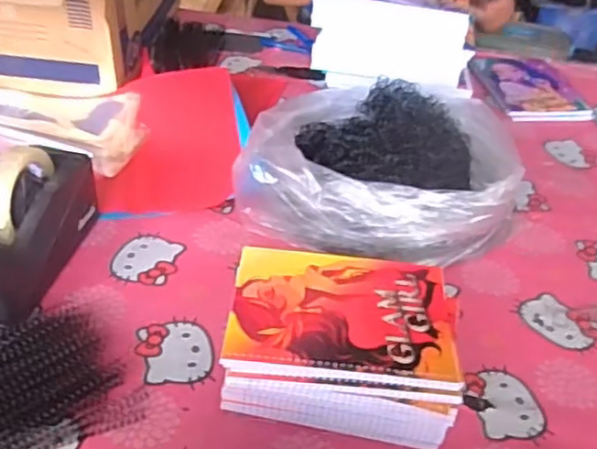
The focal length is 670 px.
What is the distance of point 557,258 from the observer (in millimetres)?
832

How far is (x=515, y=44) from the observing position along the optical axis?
233.4 cm

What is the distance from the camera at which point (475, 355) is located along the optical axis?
68.6cm

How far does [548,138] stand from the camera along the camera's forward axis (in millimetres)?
1070

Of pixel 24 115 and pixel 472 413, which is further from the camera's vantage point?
pixel 24 115

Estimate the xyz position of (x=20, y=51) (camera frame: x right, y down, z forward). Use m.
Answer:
(-0.425, -0.264, 1.022)

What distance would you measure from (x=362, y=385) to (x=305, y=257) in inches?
6.07

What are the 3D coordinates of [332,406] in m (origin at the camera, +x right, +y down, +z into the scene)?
(0.030, 0.157, 0.573)

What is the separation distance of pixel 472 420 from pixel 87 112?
720 mm

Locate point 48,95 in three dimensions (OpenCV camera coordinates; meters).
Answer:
(-0.391, -0.201, 1.044)

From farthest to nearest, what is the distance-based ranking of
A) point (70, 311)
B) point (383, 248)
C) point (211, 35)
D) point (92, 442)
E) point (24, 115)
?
point (211, 35)
point (24, 115)
point (383, 248)
point (70, 311)
point (92, 442)

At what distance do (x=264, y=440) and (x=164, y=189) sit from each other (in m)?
0.387

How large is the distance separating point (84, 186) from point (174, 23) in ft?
1.981

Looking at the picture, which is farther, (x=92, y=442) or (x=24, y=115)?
(x=24, y=115)

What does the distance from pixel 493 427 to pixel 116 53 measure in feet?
2.437

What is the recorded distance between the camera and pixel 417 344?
582mm

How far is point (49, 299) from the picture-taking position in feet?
2.283

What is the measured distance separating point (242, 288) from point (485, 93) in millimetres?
707

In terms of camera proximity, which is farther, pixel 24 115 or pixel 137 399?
pixel 24 115

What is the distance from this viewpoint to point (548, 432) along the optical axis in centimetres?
62.2

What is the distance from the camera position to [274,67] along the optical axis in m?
1.204

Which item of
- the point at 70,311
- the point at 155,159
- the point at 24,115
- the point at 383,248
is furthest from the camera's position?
the point at 24,115

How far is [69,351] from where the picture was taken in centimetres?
61.5
